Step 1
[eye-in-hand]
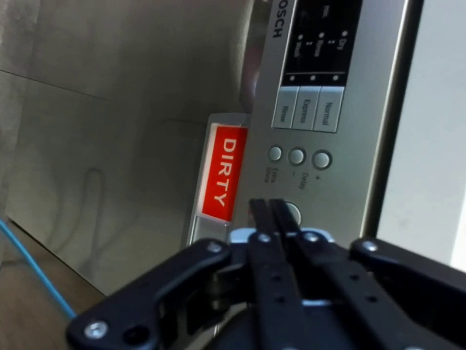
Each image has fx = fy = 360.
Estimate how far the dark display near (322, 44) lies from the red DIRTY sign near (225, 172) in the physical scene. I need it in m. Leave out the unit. 0.117
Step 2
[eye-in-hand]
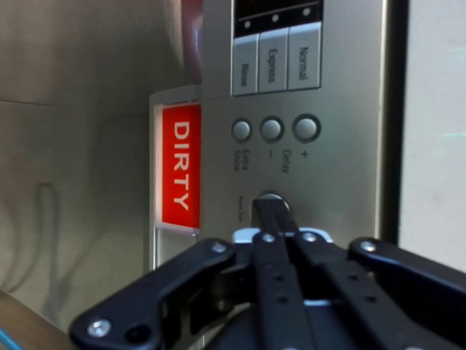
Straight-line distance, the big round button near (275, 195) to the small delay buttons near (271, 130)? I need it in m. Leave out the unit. 0.032
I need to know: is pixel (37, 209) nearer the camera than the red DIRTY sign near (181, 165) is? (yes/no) no
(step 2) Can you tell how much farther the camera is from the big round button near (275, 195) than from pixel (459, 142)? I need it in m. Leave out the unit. 0.035
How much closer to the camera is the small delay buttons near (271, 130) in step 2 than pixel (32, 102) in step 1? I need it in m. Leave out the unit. 0.506
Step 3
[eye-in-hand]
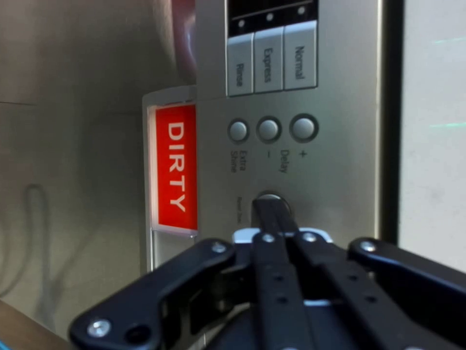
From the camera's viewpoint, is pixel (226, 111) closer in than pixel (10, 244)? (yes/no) yes
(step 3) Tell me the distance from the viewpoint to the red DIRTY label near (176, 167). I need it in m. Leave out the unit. 0.220
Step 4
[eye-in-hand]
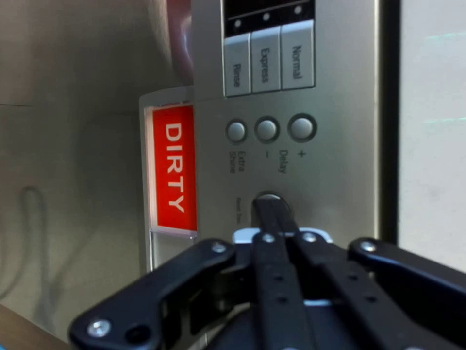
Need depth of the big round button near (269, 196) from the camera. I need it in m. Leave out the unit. 0.178
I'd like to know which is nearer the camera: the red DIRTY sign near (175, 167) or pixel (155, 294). pixel (155, 294)
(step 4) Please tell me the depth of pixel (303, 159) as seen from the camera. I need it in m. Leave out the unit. 0.169
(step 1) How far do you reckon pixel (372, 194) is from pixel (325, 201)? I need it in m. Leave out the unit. 0.027
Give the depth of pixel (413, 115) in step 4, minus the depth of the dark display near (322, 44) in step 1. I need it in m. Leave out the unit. -0.092
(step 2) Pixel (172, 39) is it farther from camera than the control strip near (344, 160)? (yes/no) yes
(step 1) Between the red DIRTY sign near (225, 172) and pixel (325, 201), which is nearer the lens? pixel (325, 201)
